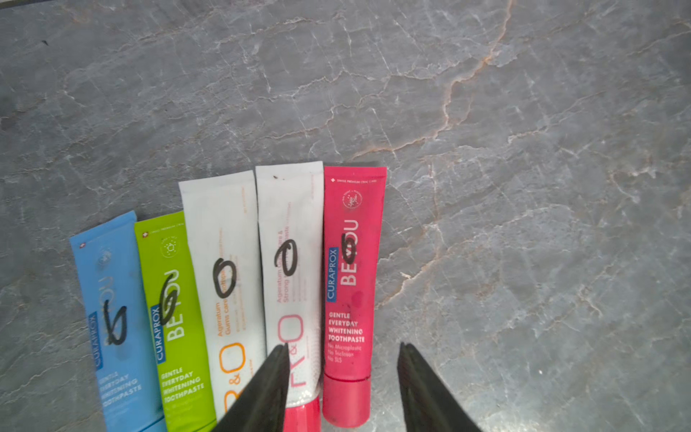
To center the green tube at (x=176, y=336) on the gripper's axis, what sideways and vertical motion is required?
Left 10.2 cm, down 3.8 cm
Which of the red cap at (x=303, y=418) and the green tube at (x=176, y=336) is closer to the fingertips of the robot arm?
The red cap
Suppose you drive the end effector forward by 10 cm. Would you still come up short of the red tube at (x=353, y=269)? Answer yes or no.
No
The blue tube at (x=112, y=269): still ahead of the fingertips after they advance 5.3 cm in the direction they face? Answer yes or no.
Yes
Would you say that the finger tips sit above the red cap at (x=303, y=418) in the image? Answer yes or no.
Yes
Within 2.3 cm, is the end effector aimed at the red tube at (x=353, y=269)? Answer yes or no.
Yes
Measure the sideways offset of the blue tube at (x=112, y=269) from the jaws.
Left 15.5 cm
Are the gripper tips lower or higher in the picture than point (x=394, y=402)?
Higher
